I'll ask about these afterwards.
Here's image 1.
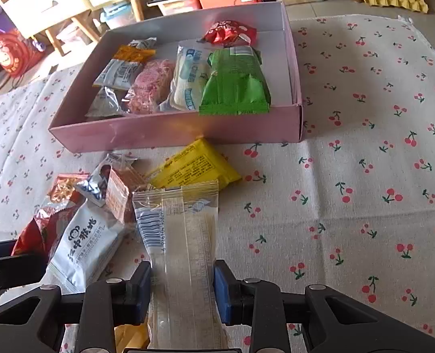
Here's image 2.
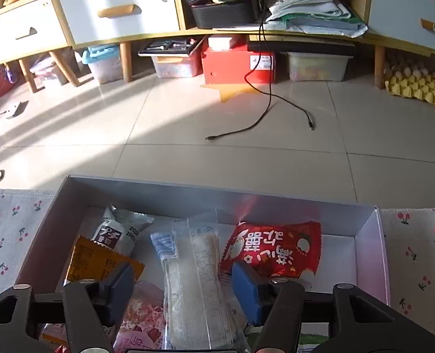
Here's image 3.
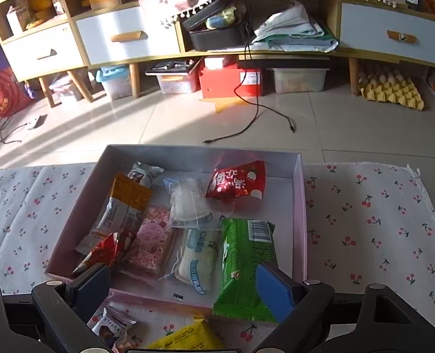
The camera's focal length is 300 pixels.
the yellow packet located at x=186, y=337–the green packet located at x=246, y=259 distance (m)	0.087
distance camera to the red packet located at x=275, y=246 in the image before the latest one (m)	0.195
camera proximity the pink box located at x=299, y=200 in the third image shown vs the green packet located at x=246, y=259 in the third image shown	green packet
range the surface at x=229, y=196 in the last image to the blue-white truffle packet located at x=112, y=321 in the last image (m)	0.186
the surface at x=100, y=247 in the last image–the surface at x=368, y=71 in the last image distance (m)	1.218
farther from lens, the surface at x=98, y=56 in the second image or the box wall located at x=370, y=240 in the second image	surface at x=98, y=56 in the second image
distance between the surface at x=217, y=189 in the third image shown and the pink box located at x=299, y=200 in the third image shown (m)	0.094
